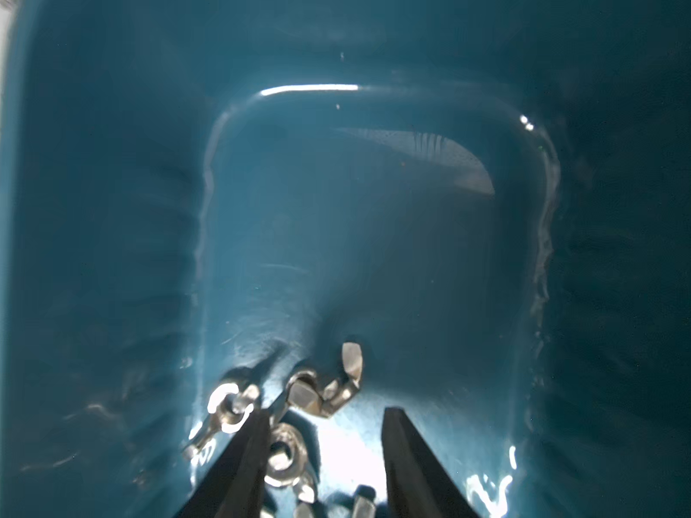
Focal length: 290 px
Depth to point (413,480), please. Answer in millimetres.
68 mm, roughly.
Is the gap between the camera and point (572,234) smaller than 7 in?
yes
